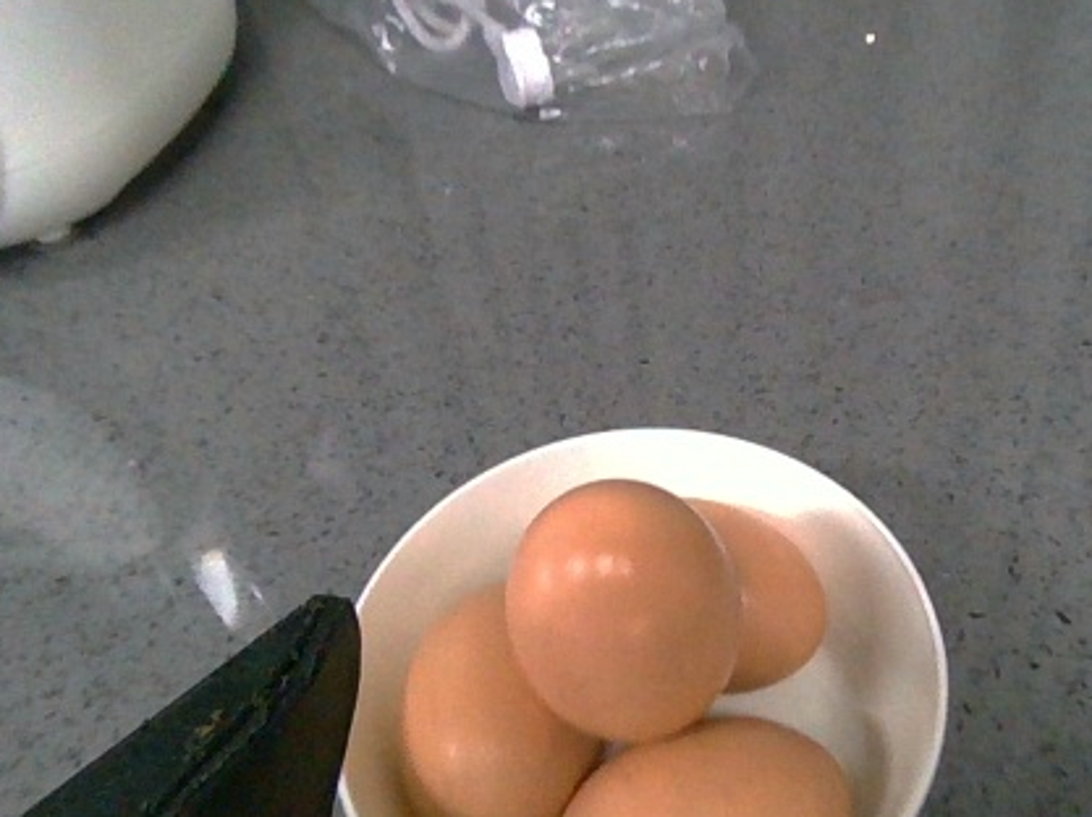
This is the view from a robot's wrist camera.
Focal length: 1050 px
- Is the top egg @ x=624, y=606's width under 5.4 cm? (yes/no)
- yes
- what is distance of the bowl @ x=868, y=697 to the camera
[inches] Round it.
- It's about 8 in away.
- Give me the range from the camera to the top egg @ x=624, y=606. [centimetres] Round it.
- The depth is 17 cm.
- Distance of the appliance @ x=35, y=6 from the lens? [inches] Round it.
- It's about 13 in away.
